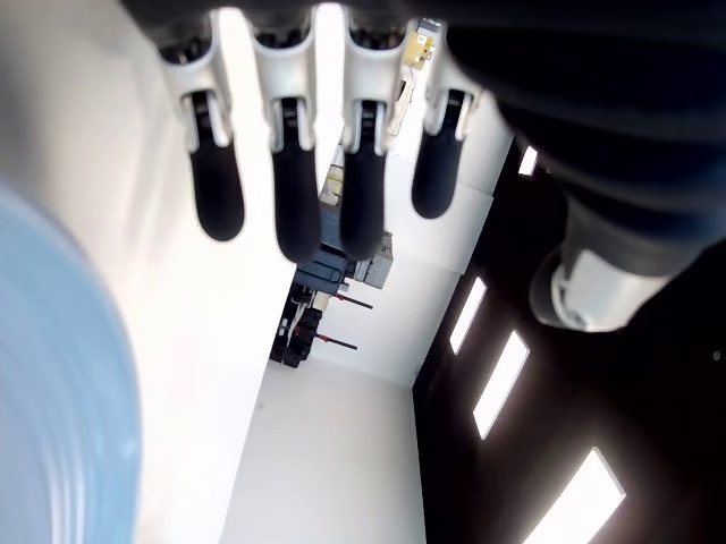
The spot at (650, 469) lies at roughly 1.88 m from the camera.
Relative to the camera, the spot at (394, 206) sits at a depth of 4.11 m.
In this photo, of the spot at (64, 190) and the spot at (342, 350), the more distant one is the spot at (342, 350).
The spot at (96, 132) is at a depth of 0.09 m.
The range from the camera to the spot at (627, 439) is 2.11 m.
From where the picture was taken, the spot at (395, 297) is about 4.34 m away.
